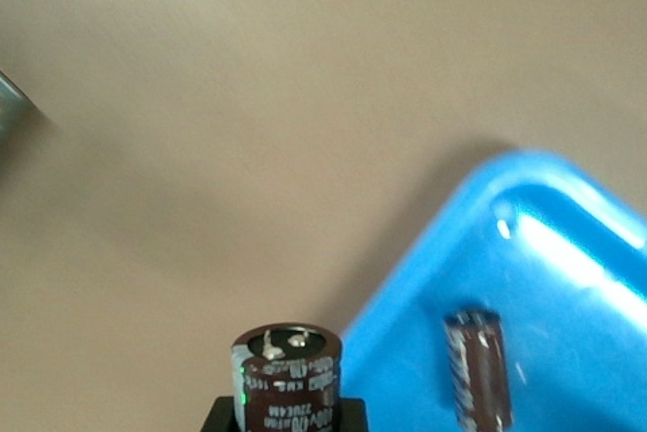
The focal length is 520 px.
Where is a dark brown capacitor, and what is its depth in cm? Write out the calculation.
Location: (287, 423)
Edge pixels: (237, 421), (339, 421)
Size in the image = 339 - 237 = 102 px
Actual size ≈ 2.7 cm
Depth = focal length * actual size / size in the image = 520 * 2.7 / 102 = 13.8 cm
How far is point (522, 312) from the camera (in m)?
0.283
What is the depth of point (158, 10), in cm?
27.1
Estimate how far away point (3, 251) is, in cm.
30.3
